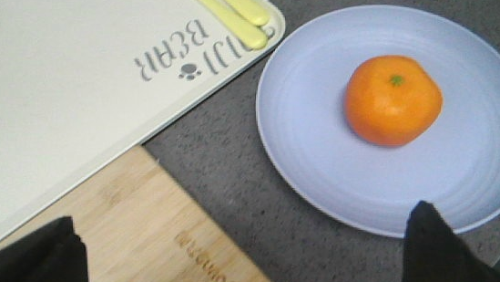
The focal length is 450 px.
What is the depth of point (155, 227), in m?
0.334
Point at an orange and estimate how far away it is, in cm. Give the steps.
Location: (392, 97)
Edge pixels: (359, 65), (418, 135)
Apparent span = √((418 − 359)² + (135 − 65)²) = 92 px
Real span ≈ 7.0 cm
Distance = focal length × real span ÷ apparent span = 450 × 7.0 ÷ 92 = 34.2 cm
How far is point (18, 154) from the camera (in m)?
0.377
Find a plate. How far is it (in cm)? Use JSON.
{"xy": [469, 165], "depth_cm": 36.2}
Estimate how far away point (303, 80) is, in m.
0.400
